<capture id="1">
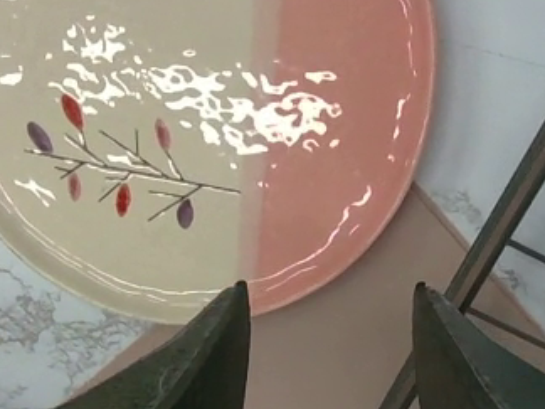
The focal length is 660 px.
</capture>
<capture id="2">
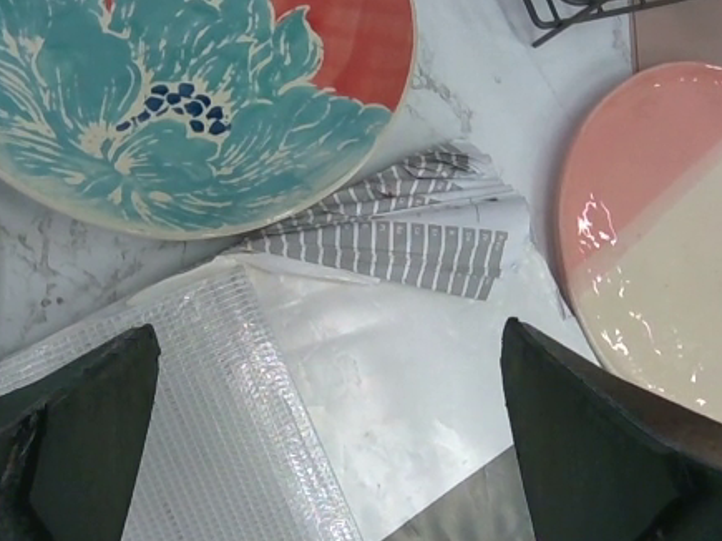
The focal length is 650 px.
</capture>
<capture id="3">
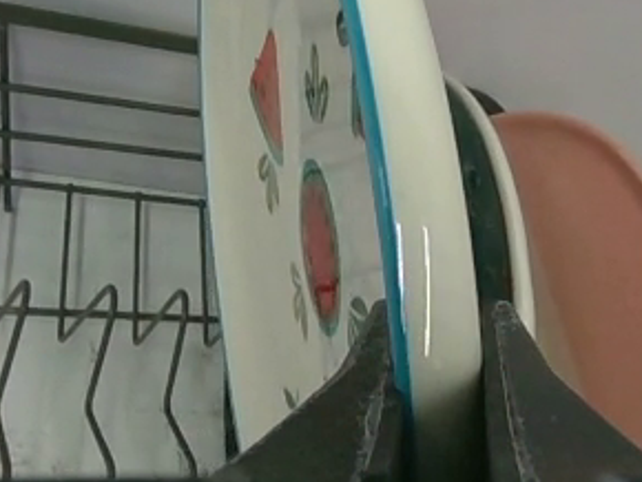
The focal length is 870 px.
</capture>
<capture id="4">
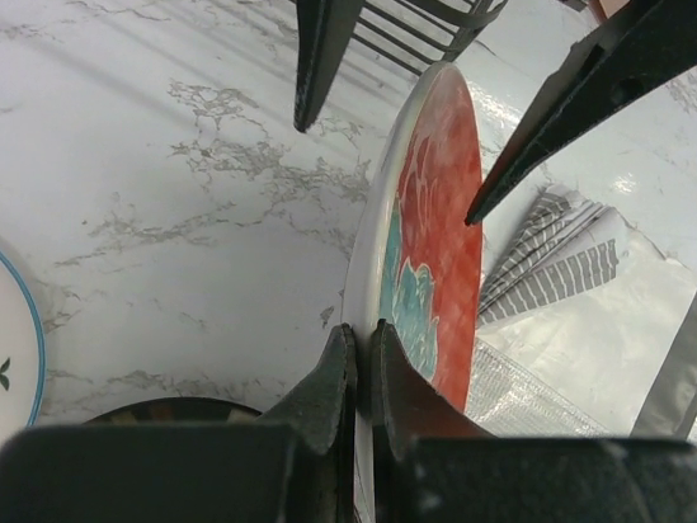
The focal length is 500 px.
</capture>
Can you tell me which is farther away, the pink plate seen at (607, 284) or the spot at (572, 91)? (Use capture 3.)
The spot at (572, 91).
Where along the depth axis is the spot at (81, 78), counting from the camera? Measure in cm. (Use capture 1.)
27.3 cm.
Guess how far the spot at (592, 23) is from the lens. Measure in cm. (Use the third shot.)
35.5 cm.
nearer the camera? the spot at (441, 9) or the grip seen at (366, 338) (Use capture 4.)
The grip seen at (366, 338).
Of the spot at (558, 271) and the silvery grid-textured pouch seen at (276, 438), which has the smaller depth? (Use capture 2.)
The silvery grid-textured pouch seen at (276, 438).
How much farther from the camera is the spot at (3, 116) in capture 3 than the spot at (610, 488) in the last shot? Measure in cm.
35.7 cm.
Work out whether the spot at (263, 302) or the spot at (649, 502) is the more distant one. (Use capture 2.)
The spot at (263, 302).
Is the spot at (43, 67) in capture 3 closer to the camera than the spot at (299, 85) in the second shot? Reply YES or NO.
NO.
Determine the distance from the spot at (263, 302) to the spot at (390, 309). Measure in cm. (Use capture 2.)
5.7 cm.
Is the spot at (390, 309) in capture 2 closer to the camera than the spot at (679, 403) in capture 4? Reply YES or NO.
YES.
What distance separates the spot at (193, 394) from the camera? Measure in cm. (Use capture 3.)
41.8 cm.
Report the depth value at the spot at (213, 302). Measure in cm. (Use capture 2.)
26.4 cm.
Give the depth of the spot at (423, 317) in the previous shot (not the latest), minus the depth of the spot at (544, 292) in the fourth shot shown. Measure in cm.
-23.0 cm.
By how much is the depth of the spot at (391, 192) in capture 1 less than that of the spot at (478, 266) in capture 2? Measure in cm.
4.5 cm.
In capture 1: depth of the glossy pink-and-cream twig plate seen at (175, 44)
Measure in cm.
26.0 cm.
